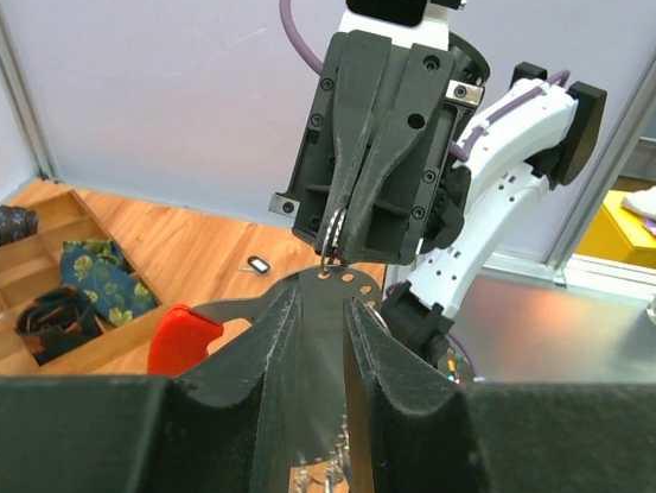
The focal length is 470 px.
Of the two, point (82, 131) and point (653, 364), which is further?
point (82, 131)

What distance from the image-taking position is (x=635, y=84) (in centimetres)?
64.3

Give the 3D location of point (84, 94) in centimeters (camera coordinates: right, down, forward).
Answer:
(-44.2, -27.6, 82.7)

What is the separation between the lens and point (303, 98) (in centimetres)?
75.5

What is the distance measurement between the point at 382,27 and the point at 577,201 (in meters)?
0.657

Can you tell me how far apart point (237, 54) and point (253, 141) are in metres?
0.152

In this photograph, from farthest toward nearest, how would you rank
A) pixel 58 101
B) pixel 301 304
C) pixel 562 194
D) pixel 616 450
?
1. pixel 58 101
2. pixel 562 194
3. pixel 301 304
4. pixel 616 450

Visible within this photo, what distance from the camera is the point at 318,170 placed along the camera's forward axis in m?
0.231

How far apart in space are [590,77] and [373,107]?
1.950ft

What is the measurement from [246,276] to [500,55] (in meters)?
0.508

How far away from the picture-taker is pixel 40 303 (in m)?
0.586

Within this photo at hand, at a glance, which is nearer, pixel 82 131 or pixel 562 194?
pixel 562 194

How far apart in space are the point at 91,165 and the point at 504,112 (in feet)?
2.663

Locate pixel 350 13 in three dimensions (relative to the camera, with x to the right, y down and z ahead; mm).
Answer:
(12, -121, 240)

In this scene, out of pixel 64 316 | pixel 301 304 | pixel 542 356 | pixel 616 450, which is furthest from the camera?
pixel 542 356

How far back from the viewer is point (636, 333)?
74.5 centimetres

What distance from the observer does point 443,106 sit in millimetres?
235

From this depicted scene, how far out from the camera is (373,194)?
0.555 feet

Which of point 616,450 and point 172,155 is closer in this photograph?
point 616,450

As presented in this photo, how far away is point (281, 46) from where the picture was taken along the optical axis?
0.710 metres

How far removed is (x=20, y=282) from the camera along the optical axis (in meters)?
0.652

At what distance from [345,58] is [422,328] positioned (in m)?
0.377

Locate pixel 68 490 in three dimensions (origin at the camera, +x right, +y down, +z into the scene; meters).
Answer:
(-0.017, 0.016, 0.030)
